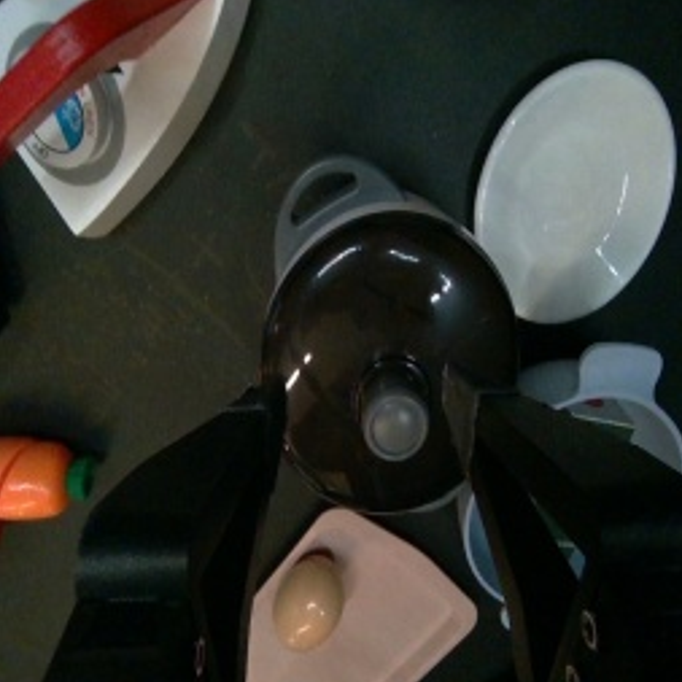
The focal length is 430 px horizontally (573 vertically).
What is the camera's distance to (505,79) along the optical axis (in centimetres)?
20.0

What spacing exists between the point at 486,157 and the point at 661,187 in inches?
3.49

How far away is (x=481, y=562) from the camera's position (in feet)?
0.892

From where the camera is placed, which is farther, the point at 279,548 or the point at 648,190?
the point at 279,548

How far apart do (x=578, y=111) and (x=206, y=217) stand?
18.9 cm

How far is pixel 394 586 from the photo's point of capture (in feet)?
1.081

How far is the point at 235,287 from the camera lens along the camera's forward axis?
237 mm

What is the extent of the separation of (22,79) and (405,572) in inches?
12.19

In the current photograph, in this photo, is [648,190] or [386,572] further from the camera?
[386,572]

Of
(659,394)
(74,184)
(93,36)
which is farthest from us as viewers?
(659,394)

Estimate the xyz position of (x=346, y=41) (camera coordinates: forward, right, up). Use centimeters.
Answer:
(19.5, 0.2, 10.4)

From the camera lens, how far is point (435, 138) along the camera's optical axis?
8.25 inches

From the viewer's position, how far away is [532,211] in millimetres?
219

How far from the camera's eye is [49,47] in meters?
0.125

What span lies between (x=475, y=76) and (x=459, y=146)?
0.97 inches

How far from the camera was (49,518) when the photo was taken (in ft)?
0.981

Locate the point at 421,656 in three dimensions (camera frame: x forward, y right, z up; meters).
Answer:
(0.358, 0.069, -0.201)

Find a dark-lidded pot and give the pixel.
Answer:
[389, 346]

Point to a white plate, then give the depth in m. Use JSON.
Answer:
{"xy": [578, 163], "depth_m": 0.210}
